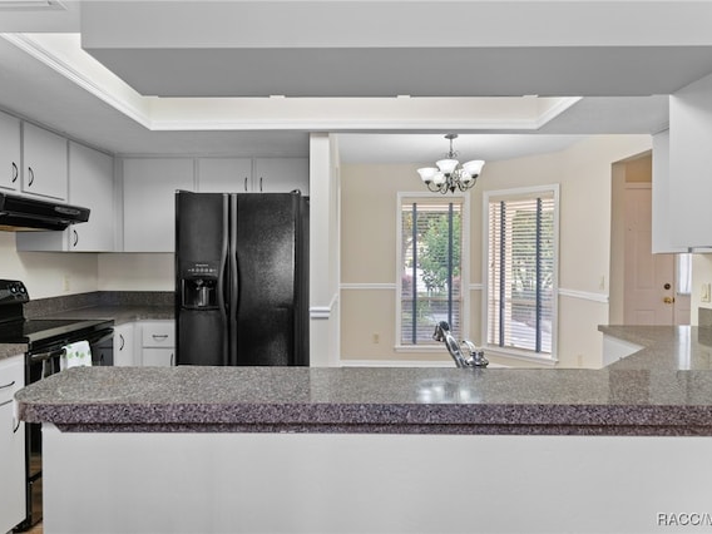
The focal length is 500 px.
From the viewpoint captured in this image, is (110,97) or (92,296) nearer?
(110,97)

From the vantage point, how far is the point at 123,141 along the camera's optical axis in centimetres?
347

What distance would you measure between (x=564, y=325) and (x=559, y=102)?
2.65m

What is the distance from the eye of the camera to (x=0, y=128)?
2.65 m

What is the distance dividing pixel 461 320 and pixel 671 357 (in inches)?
140

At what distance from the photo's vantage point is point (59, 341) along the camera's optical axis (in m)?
2.59

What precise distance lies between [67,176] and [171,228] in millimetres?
839

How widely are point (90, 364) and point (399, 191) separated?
11.6 ft

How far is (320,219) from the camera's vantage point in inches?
126

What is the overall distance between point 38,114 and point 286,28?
2.33 m

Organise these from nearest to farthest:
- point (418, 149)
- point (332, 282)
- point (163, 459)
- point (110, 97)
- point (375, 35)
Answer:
1. point (163, 459)
2. point (375, 35)
3. point (110, 97)
4. point (332, 282)
5. point (418, 149)

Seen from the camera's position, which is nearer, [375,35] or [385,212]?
[375,35]

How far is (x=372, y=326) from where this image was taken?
557 centimetres

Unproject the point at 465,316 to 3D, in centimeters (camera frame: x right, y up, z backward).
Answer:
(120, -54, -552)

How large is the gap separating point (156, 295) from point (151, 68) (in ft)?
10.7

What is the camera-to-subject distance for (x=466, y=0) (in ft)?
3.82

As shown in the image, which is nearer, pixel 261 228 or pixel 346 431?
pixel 346 431

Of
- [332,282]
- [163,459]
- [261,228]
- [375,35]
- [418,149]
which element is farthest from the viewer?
[418,149]

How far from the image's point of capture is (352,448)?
981 millimetres

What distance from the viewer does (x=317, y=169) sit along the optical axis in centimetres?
323

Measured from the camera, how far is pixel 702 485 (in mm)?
972

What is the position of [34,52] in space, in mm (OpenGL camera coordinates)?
(-1294, 865, -1994)

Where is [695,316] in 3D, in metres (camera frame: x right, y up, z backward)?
(1.89, -0.28, -2.82)
